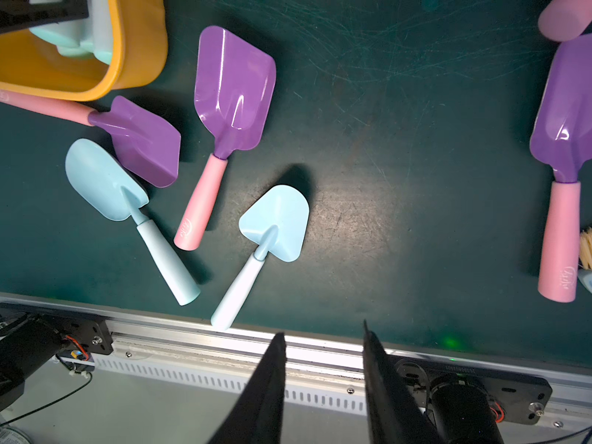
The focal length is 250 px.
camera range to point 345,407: 369 millimeters
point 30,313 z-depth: 434 millimeters
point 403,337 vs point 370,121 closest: point 370,121
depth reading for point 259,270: 311 millimeters
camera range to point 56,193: 337 millimeters
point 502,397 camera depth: 299 millimeters
